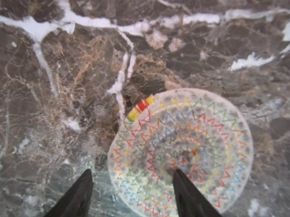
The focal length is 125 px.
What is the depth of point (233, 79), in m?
0.09
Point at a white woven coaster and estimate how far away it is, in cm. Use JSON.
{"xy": [180, 148], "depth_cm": 9.1}
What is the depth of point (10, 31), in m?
0.09
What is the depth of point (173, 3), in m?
0.08
